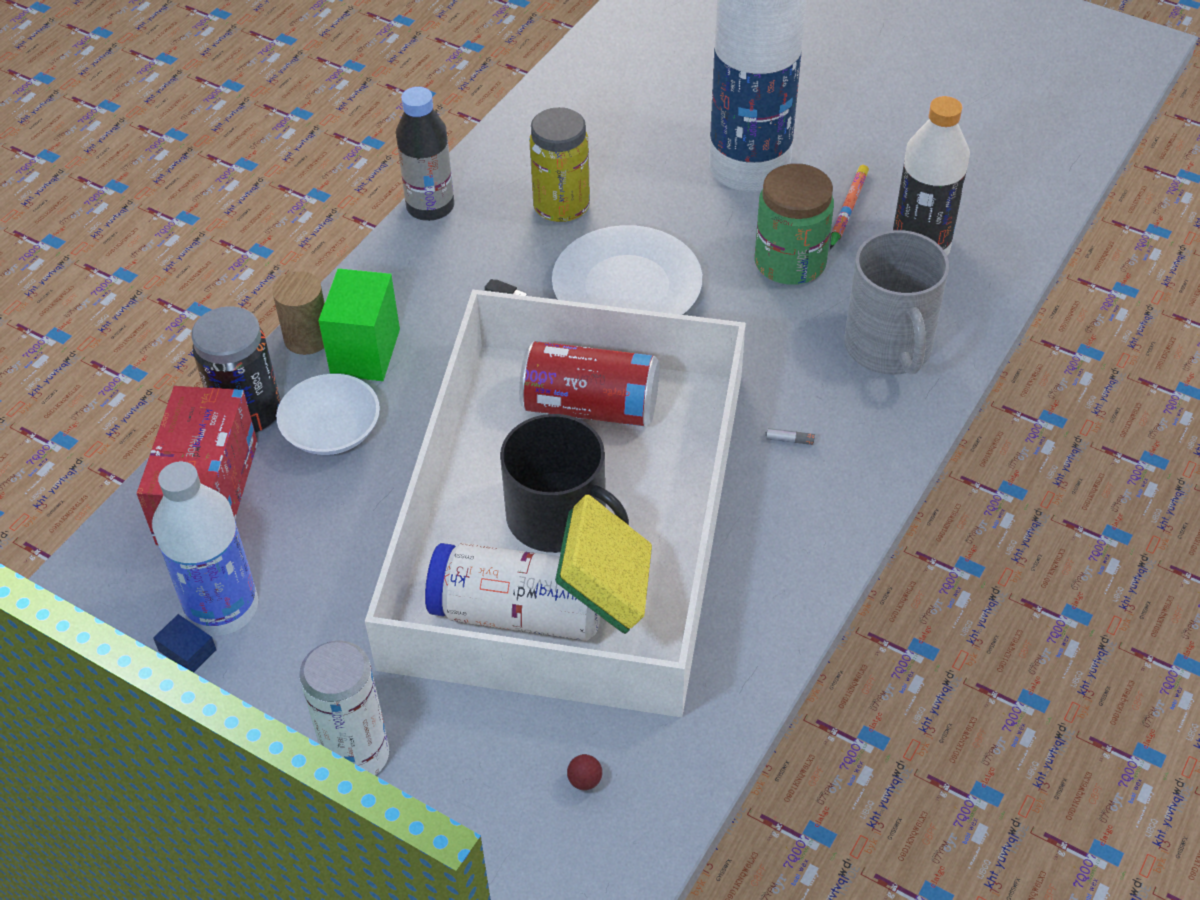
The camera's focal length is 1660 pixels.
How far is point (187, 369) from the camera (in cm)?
261.8
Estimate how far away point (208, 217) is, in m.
2.84
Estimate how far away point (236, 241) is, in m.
2.80
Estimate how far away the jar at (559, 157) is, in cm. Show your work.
Actual size ~ 11.8 cm
Edge pixels: (558, 107), (561, 221)
Apparent size = sqrt((561 - 558)**2 + (221 - 107)**2) = 114 px
Distance from the camera = focal length * actual size / apparent size = 1660 * 11.8 / 114 = 171.8 cm
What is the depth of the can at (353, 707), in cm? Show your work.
Actual size ~ 5.0 cm
Edge pixels: (311, 717), (378, 702)
Apparent size = sqrt((378 - 311)**2 + (717 - 702)**2) = 69 px
Distance from the camera = focal length * actual size / apparent size = 1660 * 5.0 / 69 = 120.3 cm
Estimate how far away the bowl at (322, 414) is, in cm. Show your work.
Actual size ~ 9.4 cm
Edge pixels: (277, 414), (378, 414)
Apparent size = 378 - 277 = 101 px
Distance from the camera = focal length * actual size / apparent size = 1660 * 9.4 / 101 = 154.5 cm
